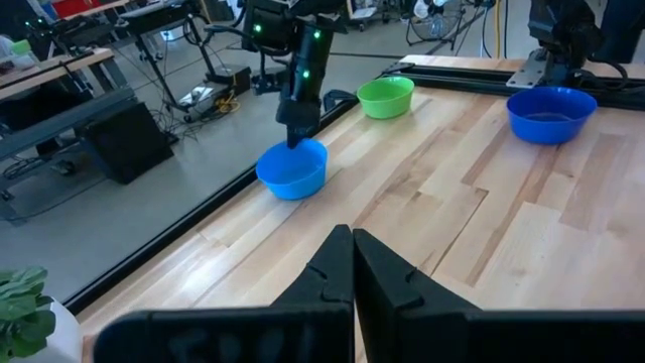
Query: The gripper's maximum opening is 10 inches. Is the green bowl at <381, 92> narrow enough to go between the fingers?
Options: No | Yes
Result: Yes
Query: hey, in this photo is the blue bowl at <549, 110> on the left or right side of the green bowl at <381, 92>?
Options: right | left
Result: right
